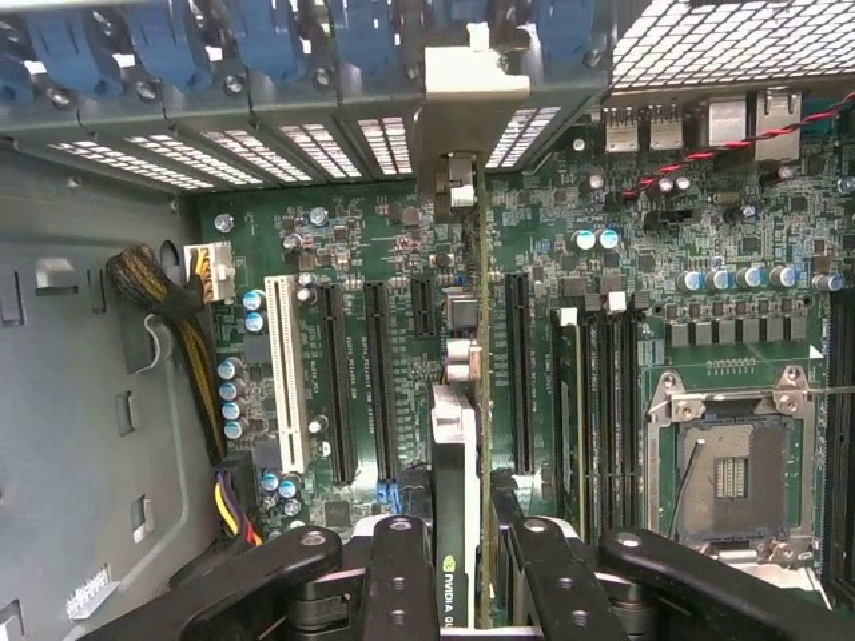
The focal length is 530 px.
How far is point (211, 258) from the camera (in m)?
0.21
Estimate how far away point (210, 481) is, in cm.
23.8
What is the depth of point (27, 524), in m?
0.14
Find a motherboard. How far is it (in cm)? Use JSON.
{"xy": [349, 253], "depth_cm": 23.1}
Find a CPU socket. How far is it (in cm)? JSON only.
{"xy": [730, 474], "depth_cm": 23.9}
